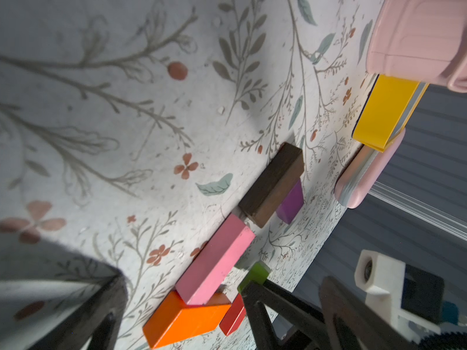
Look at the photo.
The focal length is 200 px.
For a two-finger grasp, how wide is the pink block at (x=198, y=283)? Reply in plain English.
roughly 26 millimetres
Depth estimate for the pink block at (x=198, y=283), please. Reply in plain English.
127 millimetres or so.
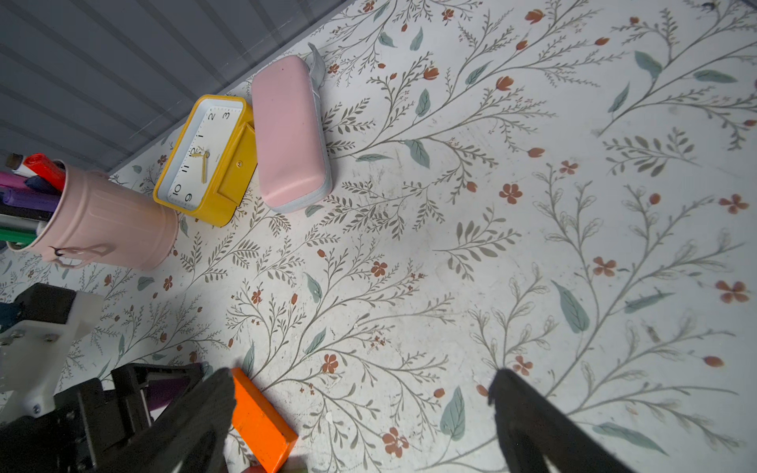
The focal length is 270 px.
Depth estimate for the pale pink case, please. Reply in plain English.
258 millimetres or so.
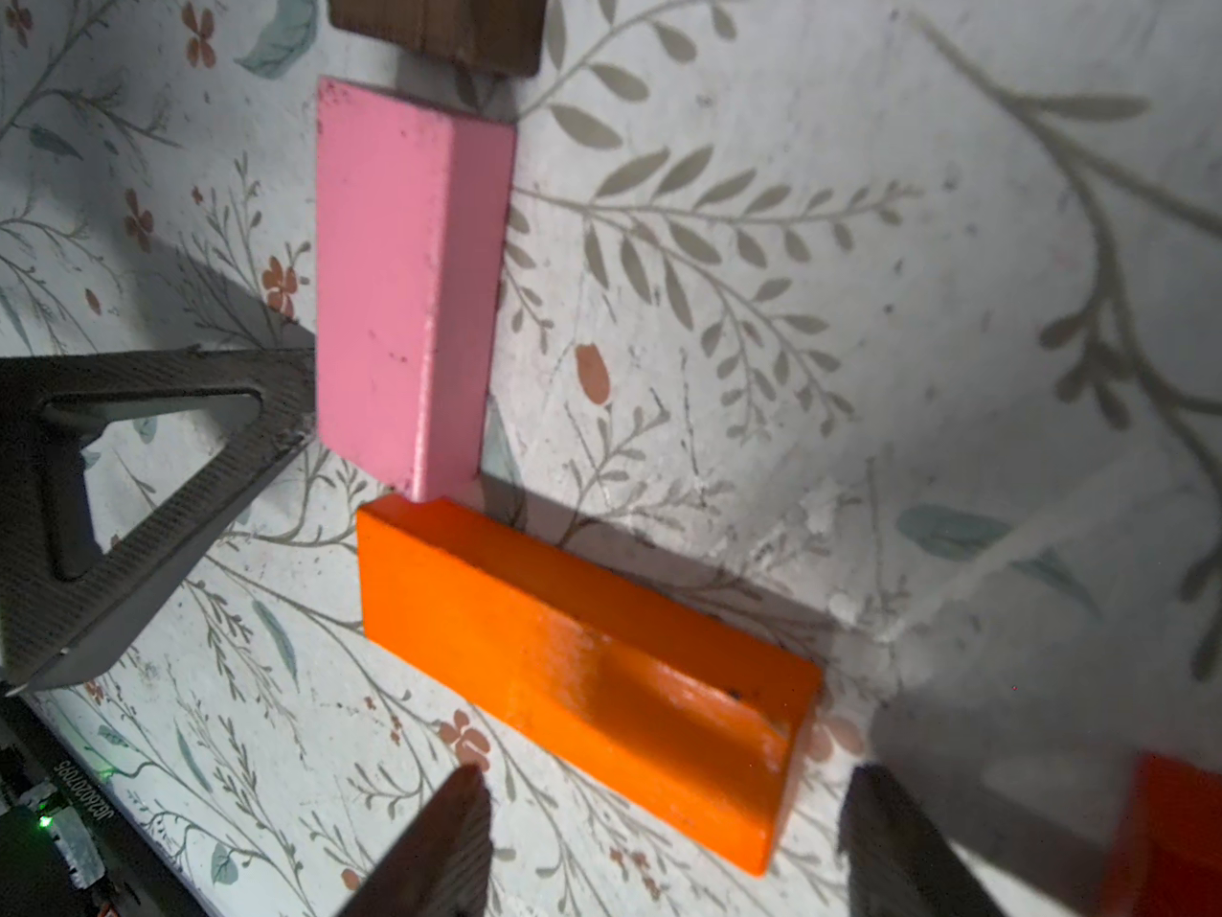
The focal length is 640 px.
Depth estimate for the pink block, please. Reply in plain English.
95 millimetres or so.
